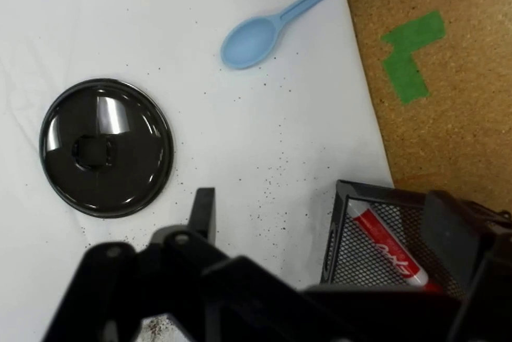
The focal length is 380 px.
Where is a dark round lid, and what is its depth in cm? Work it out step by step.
Position in the image: (134, 174)
Edge pixels: (106, 78), (106, 218)
Size in pixels = 218 - 78 = 140 px
Physical size ≈ 12.2 cm
Distance = focal length × physical size / size in pixels = 380 × 12.2 / 140 = 33.1 cm
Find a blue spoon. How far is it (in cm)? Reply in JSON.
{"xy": [250, 43], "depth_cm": 31.3}
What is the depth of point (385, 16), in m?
0.306
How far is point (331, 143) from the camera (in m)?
0.317
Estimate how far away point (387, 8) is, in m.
0.305
